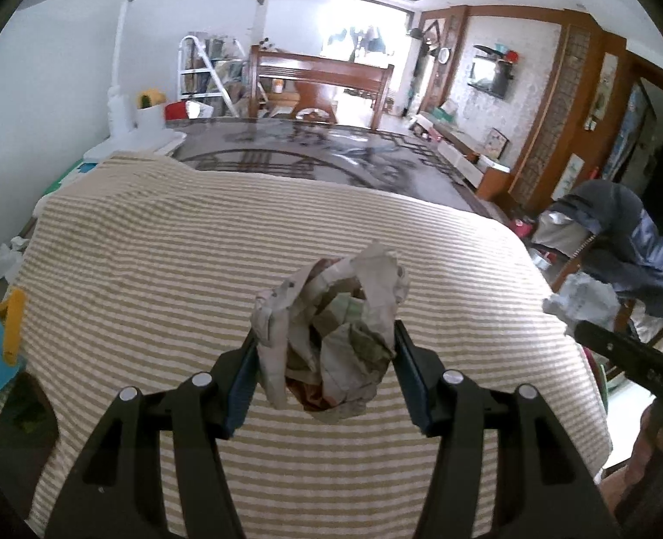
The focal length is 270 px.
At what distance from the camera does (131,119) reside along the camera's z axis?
34.3 centimetres

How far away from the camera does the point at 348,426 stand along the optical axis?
6.59 inches

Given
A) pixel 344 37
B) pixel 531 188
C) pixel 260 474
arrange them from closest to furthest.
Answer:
pixel 260 474 < pixel 531 188 < pixel 344 37

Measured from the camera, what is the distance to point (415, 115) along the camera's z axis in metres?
3.523

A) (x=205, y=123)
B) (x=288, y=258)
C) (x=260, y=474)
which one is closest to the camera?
(x=260, y=474)

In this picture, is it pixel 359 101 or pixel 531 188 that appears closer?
pixel 531 188

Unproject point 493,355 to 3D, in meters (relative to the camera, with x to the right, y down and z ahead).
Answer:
(0.166, 0.090, 0.228)

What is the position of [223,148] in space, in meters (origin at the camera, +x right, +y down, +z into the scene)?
(-0.208, -0.231, 0.448)

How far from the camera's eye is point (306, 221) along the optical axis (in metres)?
0.321

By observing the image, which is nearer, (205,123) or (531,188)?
(205,123)

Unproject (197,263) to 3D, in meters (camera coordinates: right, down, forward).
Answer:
(-0.134, -0.005, 0.244)

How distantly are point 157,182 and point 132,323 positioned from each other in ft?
0.744

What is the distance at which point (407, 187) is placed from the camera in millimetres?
447

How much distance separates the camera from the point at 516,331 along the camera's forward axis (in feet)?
0.836

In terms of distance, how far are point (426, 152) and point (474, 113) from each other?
2.950 meters

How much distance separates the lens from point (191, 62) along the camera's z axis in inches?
27.72

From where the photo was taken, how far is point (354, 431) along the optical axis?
6.51 inches

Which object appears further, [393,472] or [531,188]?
[531,188]

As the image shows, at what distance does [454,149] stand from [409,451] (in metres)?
3.099

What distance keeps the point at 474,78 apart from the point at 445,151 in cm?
117.2

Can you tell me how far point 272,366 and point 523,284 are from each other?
38.0 cm

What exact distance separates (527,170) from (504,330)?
2541mm

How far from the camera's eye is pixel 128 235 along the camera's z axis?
24.4 cm
